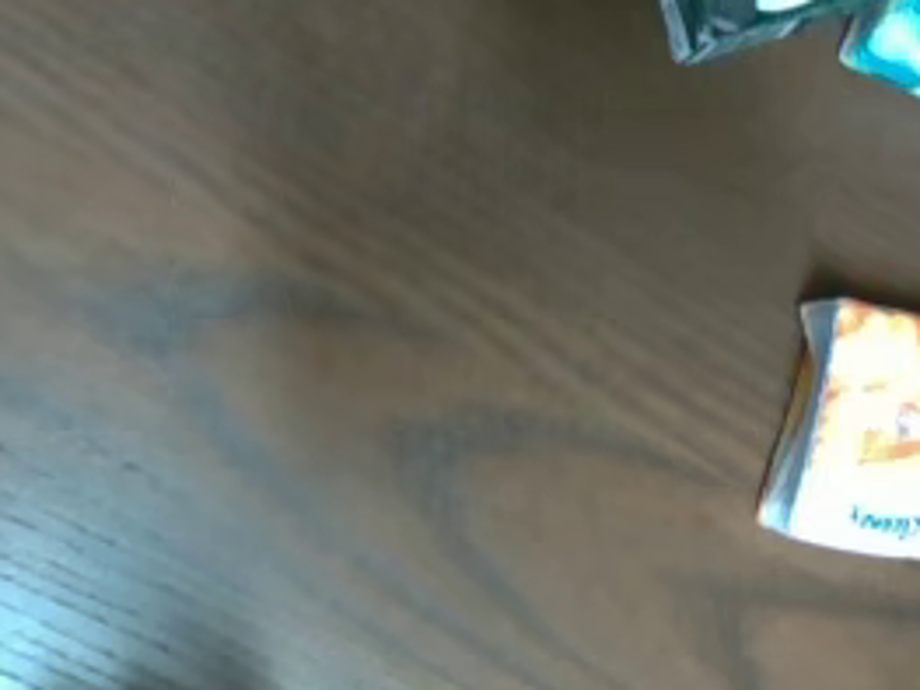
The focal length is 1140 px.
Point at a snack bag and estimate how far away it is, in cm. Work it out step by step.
Position in the image: (893, 362)
Edge pixels: (850, 547), (896, 314)
Span in pixels = √((896 - 850)² + (547 - 314)²) = 237 px
True span ≈ 7.1 cm
Depth = focal length × true span / span in pixels = 1140 × 7.1 / 237 = 34.2 cm
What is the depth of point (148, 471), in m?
0.34
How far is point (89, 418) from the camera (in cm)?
33.1
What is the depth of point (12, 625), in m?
0.33
